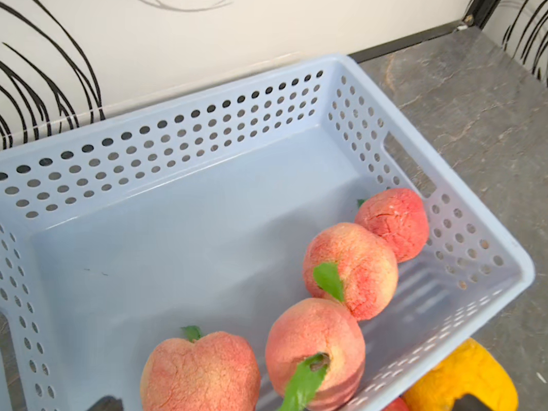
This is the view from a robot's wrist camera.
Q1. Which side edge of the image is the basket located at (x=136, y=120) not close to, right or left?
A1. right

Q2. To make more packing room between the gripper and the pink peach, which direction should the pink peach be pushed, as seen from the camera, right or left?
A2. left

